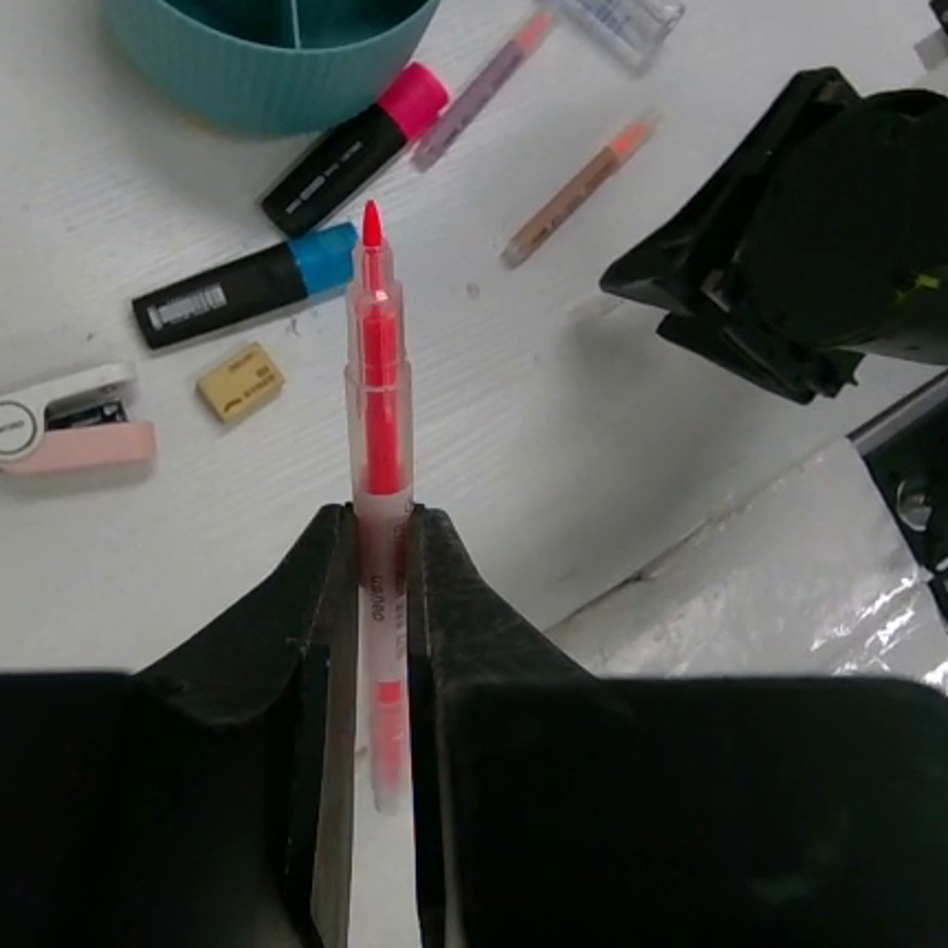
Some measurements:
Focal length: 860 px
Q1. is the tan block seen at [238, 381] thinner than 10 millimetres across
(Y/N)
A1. N.

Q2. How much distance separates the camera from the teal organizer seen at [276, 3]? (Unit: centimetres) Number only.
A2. 33.8

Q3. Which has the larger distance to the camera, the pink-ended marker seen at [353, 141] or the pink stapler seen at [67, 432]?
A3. pink-ended marker

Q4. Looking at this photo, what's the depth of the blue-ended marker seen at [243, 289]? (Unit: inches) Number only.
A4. 14.7

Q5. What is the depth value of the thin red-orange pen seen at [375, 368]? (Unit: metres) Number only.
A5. 0.123

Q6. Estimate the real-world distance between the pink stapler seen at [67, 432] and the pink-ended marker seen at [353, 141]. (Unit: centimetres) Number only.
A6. 18.0

